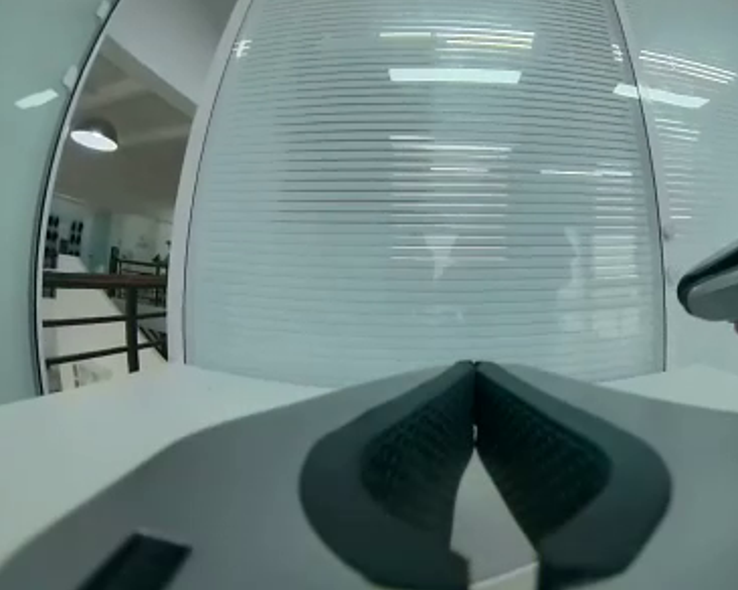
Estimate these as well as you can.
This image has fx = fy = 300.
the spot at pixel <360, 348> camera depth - 0.64 m
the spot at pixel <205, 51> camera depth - 1.34 m
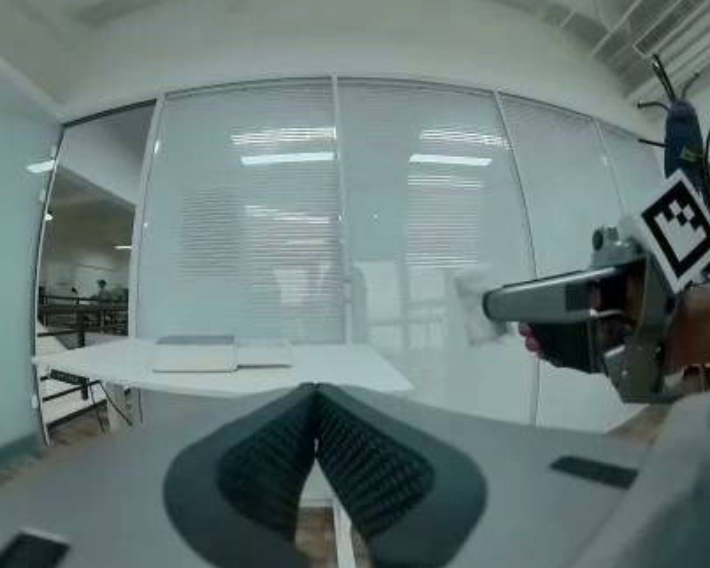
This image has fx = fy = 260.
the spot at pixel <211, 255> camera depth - 1.17 m
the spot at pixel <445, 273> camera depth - 1.33 m
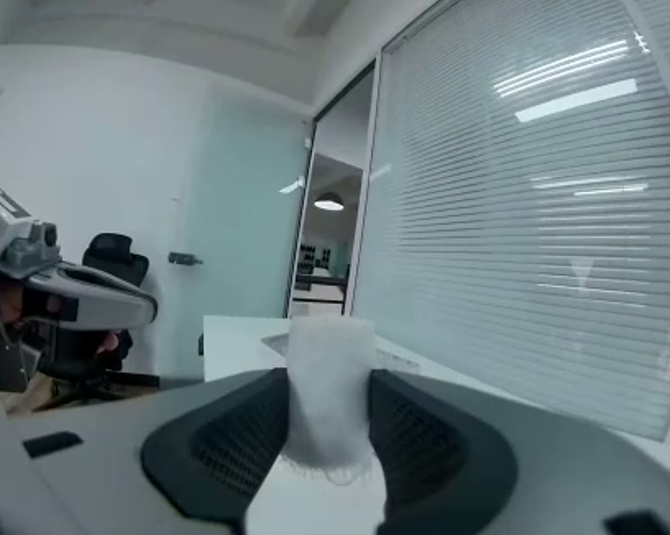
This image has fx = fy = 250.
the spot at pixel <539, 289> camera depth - 0.48 m
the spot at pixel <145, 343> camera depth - 1.48 m
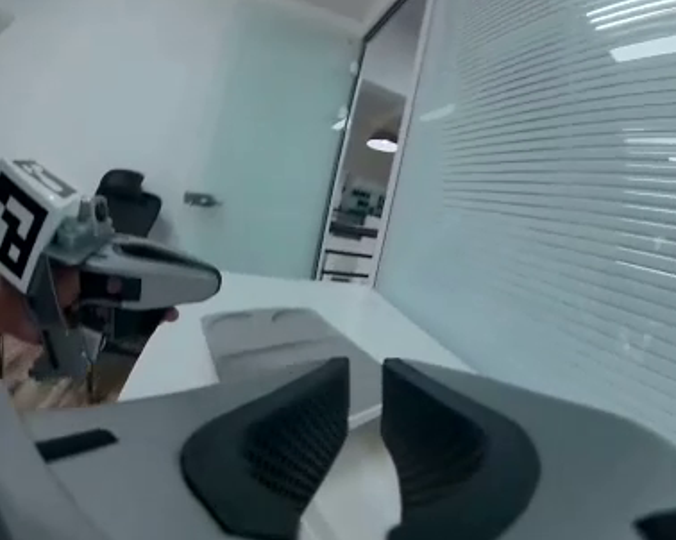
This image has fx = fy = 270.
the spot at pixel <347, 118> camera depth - 1.67 m
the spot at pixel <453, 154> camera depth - 0.65 m
